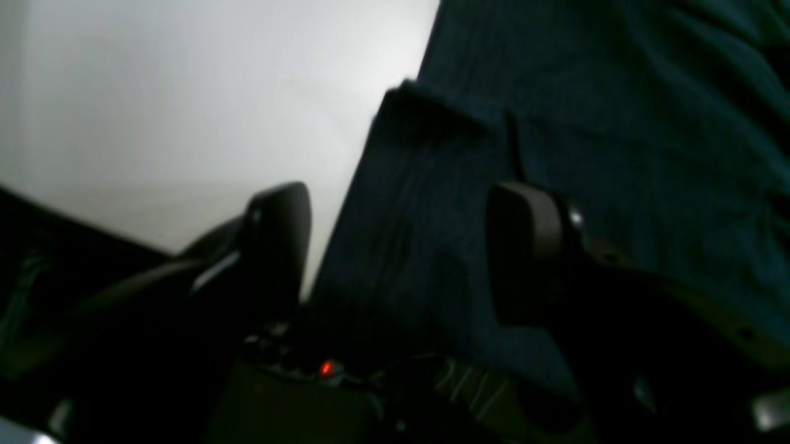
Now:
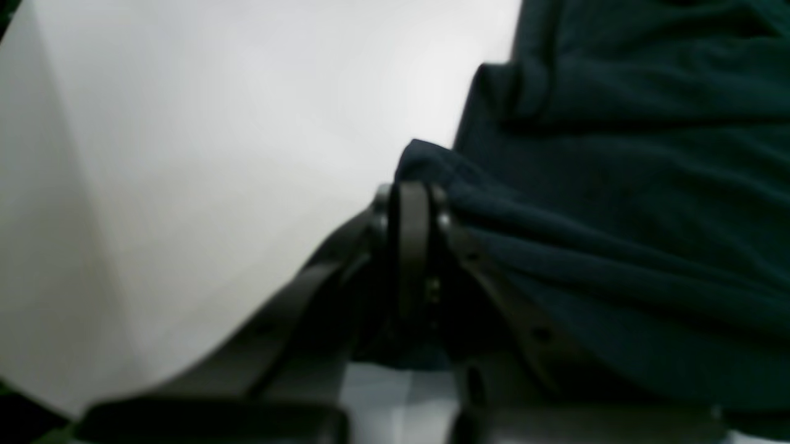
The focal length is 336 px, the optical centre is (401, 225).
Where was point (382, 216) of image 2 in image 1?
on the gripper
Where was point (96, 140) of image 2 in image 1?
out of view
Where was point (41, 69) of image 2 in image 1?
out of view
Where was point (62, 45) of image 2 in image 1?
out of view
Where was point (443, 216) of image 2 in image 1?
on the gripper
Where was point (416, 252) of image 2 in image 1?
moved
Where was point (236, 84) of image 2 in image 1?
out of view
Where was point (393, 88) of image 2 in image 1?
out of view
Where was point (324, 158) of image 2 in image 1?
out of view
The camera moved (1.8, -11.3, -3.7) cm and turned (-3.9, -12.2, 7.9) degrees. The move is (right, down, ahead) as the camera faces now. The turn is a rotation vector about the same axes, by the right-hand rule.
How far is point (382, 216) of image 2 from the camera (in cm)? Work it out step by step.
In image 1: it moves with the camera, so can't triangulate
Estimated depth ≈ 10.3 cm
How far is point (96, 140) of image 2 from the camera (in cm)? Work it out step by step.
In image 1: out of view, so can't triangulate
Estimated depth ≈ 16.9 cm
